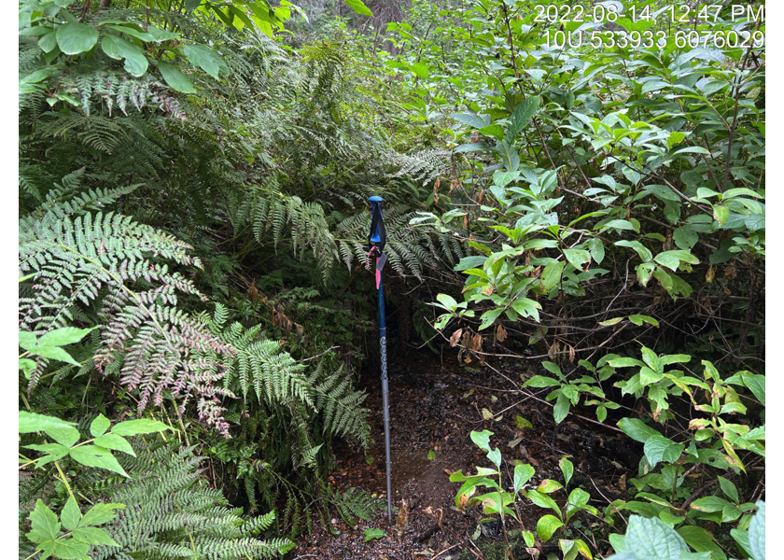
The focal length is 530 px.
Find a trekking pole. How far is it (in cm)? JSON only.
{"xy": [385, 384], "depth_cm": 197.9}
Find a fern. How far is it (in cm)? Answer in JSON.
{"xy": [118, 297], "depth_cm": 122.7}
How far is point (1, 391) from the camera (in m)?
0.830
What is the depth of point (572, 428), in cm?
213.2
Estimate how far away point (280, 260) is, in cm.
212.1
